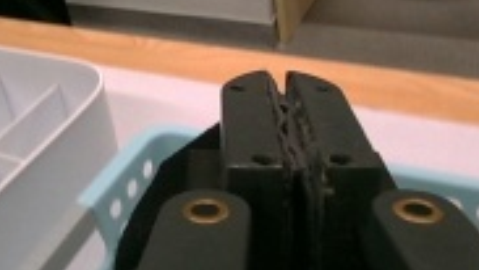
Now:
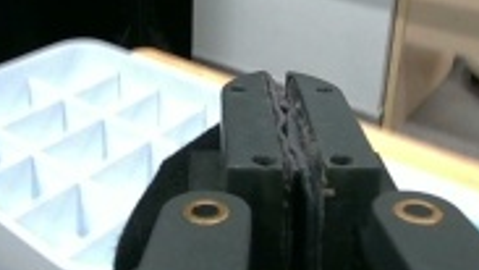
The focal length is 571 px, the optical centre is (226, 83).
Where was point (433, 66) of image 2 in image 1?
out of view
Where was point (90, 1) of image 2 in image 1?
out of view
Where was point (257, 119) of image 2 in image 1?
on the gripper
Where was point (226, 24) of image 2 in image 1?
out of view
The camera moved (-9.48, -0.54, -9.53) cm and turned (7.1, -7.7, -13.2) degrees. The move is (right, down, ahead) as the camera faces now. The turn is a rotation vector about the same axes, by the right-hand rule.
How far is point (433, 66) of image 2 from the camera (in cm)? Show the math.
Match in image 1: out of view, so can't triangulate
Estimated depth ≈ 191.9 cm
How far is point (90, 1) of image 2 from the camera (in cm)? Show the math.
Match in image 1: out of view, so can't triangulate
Estimated depth ≈ 177.0 cm
